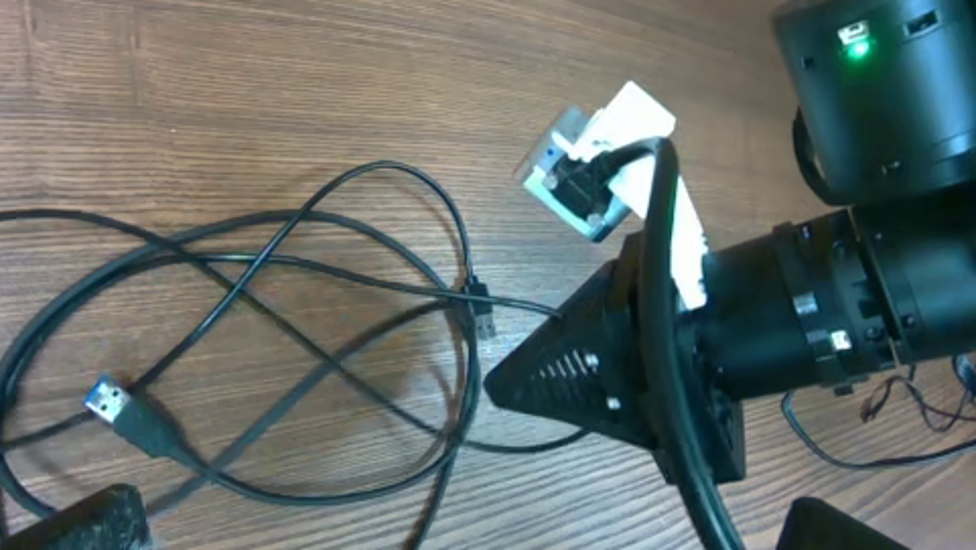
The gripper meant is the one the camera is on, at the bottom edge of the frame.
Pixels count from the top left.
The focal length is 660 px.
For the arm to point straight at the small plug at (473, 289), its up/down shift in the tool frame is 8 cm down.
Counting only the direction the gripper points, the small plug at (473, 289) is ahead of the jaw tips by 25 cm.
